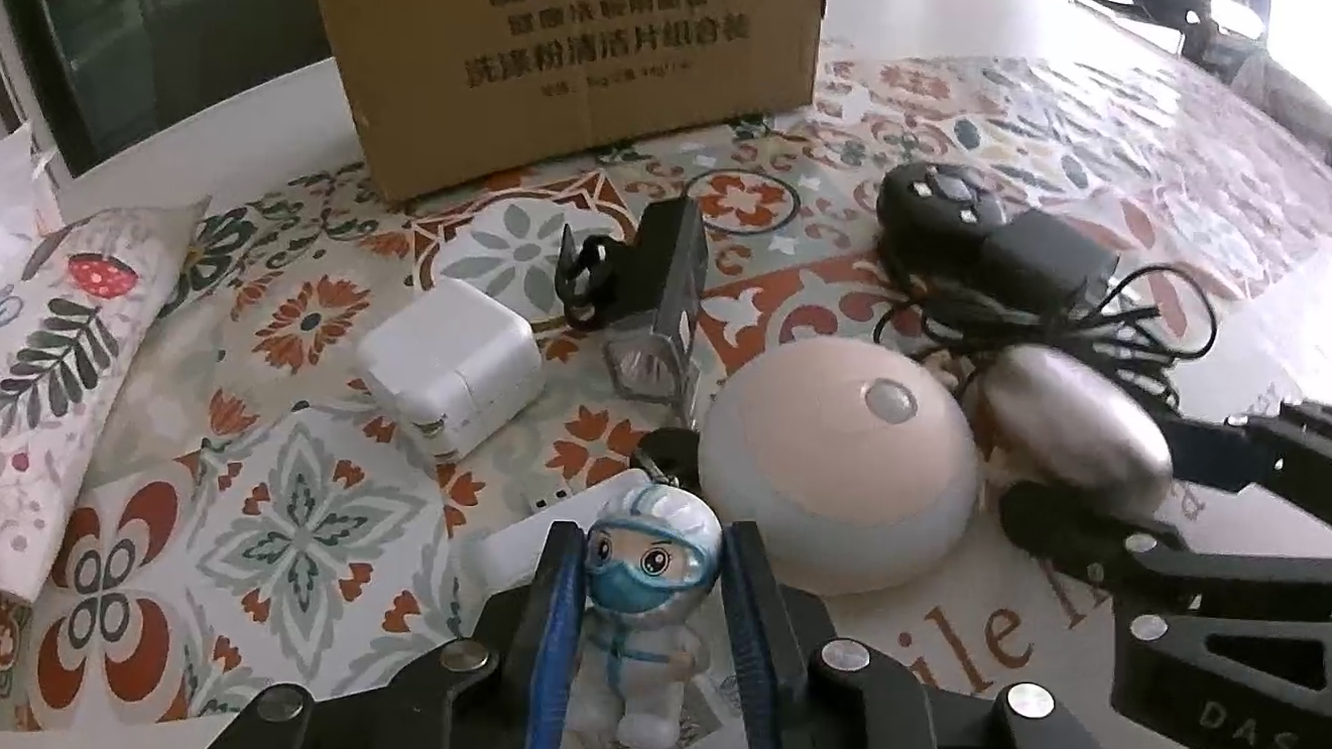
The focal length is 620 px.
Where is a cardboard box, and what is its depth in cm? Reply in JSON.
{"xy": [516, 6], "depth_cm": 21.6}
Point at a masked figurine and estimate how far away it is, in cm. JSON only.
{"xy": [656, 538], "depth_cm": 10.7}
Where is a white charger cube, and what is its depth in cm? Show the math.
Location: (455, 361)
Edges: (389, 414), (522, 317)
Span in pixels = √((522 − 389)² + (414 − 317)²) = 165 px
Physical span ≈ 4.6 cm
Depth = focal length × physical span / span in pixels = 620 × 4.6 / 165 = 17.3 cm
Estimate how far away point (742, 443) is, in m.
0.141
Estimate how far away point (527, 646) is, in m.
0.080
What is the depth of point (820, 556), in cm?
12.8
